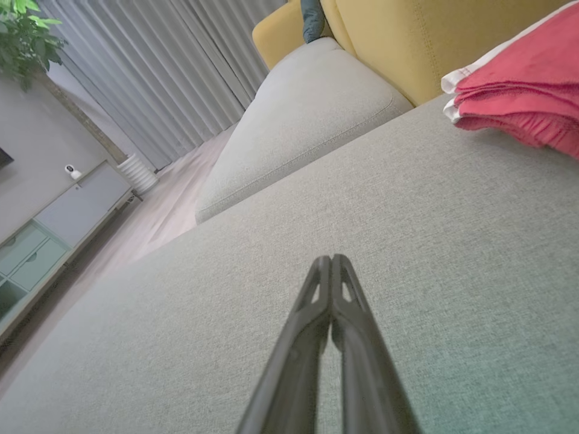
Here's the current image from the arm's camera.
distance the spot at (120, 398) to the spot at (269, 43) (cm): 290.8
foreground pick, the spot at (458, 47) vs the spot at (228, 299): spot at (228, 299)
farther of the spot at (269, 43) and the spot at (562, 199): spot at (269, 43)
the spot at (562, 199) to the spot at (316, 283) straight line (cm): 17.4
the spot at (576, 161) distance from viewpoint (cm): 17.2
extra camera distance the spot at (120, 398) compared to the spot at (316, 283) (cm): 17.4
